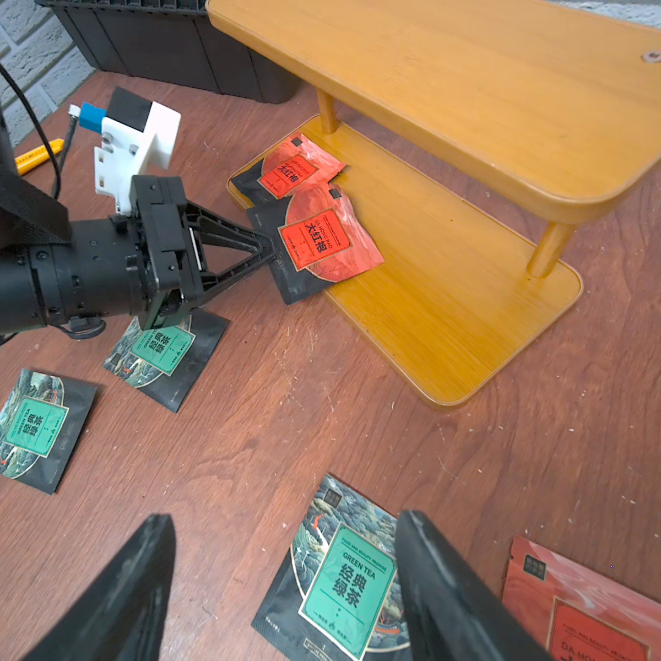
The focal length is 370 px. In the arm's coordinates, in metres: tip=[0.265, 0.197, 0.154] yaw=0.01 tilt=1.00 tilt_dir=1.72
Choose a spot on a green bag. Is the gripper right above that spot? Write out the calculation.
Green bag: at (340, 577)
Going straight down, the gripper lands at: (339, 547)
Error right in the picture ≈ 0.000 m
Error up in the picture ≈ -0.014 m
Picture right, in the arm's axes = (cos(yaw), sin(yaw)) = (cos(0.01), sin(0.01)) = (1.000, 0.010)
Picture up, in the arm's axes = (-sin(yaw), cos(yaw)) = (-0.010, 1.000)
Move = error right × picture right + error up × picture up = 0.000 × (1.000, 0.010) + (-0.014) × (-0.010, 1.000) = (0.000, -0.014) m
Goal = tip + move = (0.265, 0.197) + (0.000, -0.014) = (0.265, 0.183) m
Length of the move = √(0.000² + (-0.014)²) = 0.014 m
Lined up (within 0.02 m)? 0.014 < 0.02, so yes
